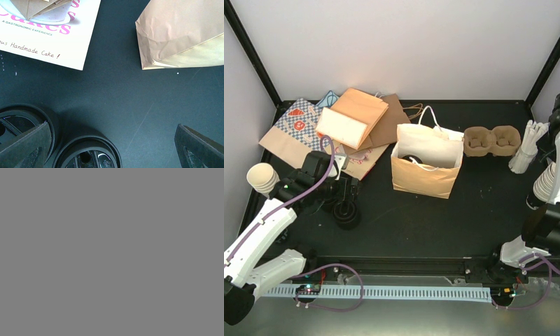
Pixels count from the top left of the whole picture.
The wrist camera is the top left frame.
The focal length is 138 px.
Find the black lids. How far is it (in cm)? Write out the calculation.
Pixel: (87, 155)
Edge pixels: (59, 151), (117, 151)
Apparent size = 117 − 59 = 58 px
Real size ≈ 7.4 cm
Depth = focal length × real size / apparent size = 138 × 7.4 / 58 = 17.6 cm
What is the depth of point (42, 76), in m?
0.25
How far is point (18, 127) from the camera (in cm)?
15.3
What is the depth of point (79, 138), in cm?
17.5
